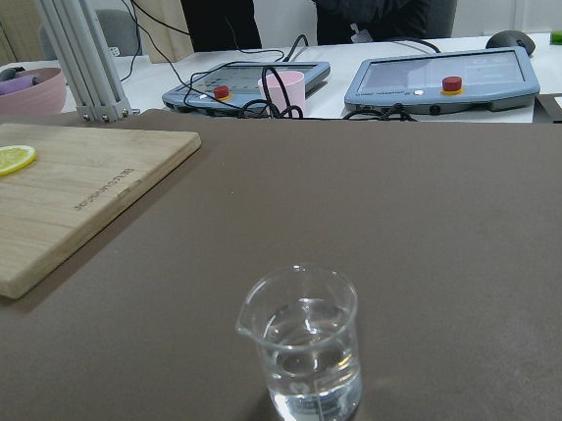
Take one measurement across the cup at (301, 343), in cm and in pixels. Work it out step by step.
Actual size: about 4.4 cm
Endpoints: (256, 346), (356, 340)
Size in the image = sqrt((356 - 256)^2 + (346 - 340)^2) = 100 px
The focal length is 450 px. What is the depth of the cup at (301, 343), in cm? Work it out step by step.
Depth = focal length * actual size / size in the image = 450 * 4.4 / 100 = 19.8 cm
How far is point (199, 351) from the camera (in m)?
0.256
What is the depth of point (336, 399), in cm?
20.0
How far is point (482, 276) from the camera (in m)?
0.273
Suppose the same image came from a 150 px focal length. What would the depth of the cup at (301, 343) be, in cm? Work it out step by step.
Depth = focal length * actual size / size in the image = 150 * 4.4 / 100 = 6.6 cm
